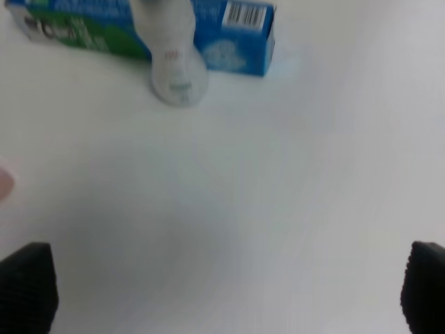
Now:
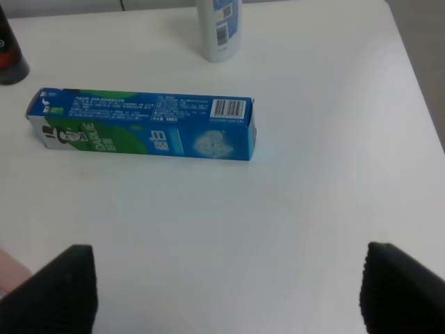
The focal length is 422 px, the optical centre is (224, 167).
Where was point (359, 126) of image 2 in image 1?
[394, 43]
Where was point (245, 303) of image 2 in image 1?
[245, 237]
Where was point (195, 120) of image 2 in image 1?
[204, 26]
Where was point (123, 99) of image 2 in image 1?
out of view
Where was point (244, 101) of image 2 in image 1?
[264, 8]
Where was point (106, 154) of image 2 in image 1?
[99, 55]
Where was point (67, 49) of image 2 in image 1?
out of view
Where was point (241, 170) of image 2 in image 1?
[253, 88]
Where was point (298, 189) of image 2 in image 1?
[315, 116]
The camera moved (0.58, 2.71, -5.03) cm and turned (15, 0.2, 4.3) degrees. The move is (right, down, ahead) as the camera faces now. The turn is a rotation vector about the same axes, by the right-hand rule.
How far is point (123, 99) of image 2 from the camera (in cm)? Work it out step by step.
Same point in image 1: out of view, so can't triangulate
Estimated depth ≈ 45.5 cm
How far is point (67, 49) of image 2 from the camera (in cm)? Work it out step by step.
Same point in image 1: out of view, so can't triangulate
Estimated depth ≈ 63.3 cm
